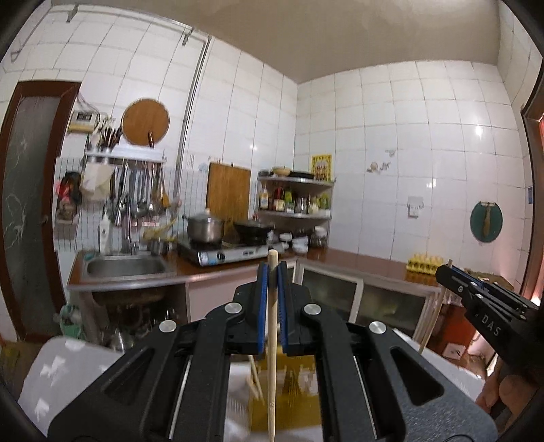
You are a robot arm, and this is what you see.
As seen in the photo, which lies farther from the camera: point (325, 78) or the yellow perforated plastic utensil basket @ (292, 390)?
Answer: Point (325, 78)
how far away is point (208, 60) from the camera in this shot
(in m) No need to be exact.
Answer: 1.4 m
Report the depth value at point (318, 286). (in m) No need to be exact.
Answer: 1.5 m
What's the depth of point (199, 84) in this frame (m)? No need to be exact.
Answer: 1.4 m
Measure how far point (325, 78) and point (318, 286) are from each other. (in m) No need to be exact.
Answer: 2.3 m
